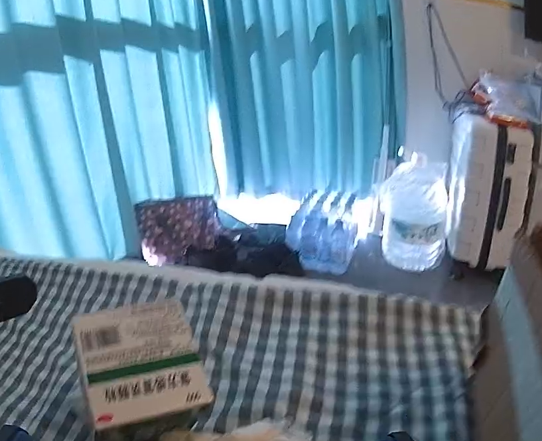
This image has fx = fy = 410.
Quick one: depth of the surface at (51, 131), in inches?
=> Depth: 40.3 in.
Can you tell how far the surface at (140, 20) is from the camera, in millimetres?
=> I'd estimate 1439 mm.
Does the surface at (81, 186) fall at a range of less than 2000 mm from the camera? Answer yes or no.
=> Yes
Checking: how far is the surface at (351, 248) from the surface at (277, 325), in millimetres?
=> I'd say 1340 mm.
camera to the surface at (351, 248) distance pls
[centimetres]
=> Looks like 168.6 cm.
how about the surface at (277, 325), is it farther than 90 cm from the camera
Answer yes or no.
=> No
